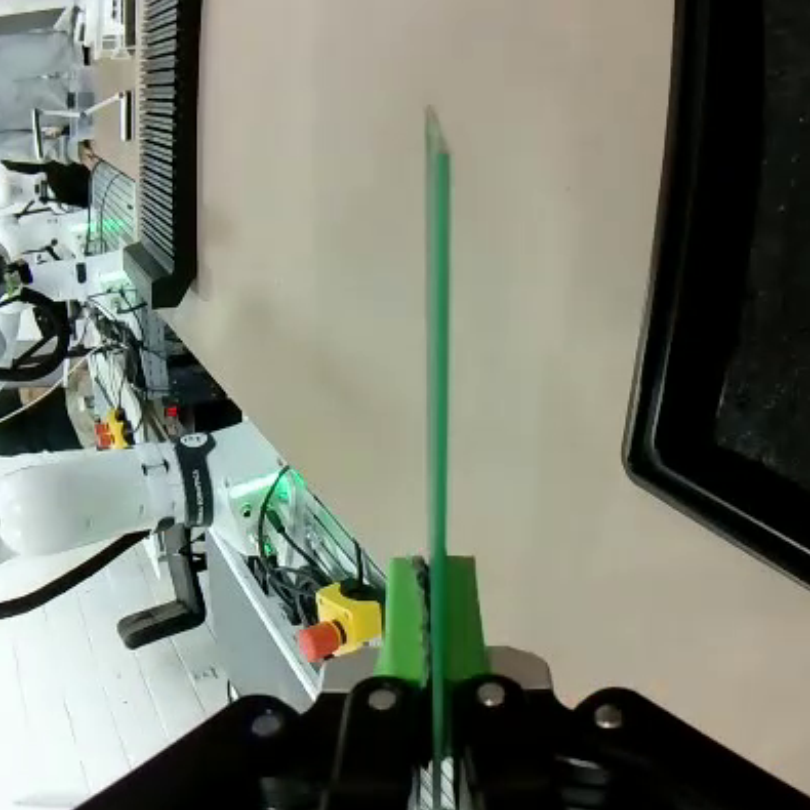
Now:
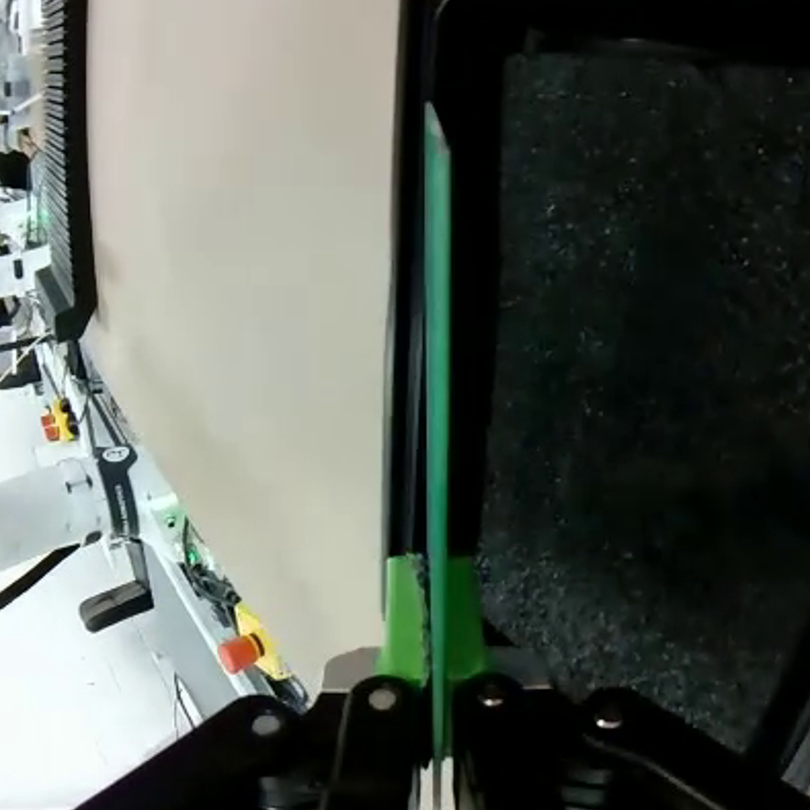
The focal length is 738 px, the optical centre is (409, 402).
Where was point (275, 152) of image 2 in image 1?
[471, 54]
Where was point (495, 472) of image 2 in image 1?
[760, 285]
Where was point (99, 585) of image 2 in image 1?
[138, 604]
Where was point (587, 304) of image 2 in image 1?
out of view
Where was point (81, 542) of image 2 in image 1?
[152, 528]
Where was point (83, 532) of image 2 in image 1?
[156, 516]
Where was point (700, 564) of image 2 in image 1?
out of view
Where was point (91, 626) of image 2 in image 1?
[129, 642]
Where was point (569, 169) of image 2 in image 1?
out of view
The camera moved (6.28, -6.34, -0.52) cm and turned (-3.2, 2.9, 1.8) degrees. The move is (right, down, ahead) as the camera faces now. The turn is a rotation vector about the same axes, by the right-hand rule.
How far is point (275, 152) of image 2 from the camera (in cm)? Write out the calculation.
Match in image 1: (471, 54)
Lens distortion: too large to triangulate
Depth by eye ≈ 29.1 cm
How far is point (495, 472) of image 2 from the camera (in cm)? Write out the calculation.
Match in image 1: (760, 285)
Lens distortion: too large to triangulate
Depth by eye ≈ 19.1 cm
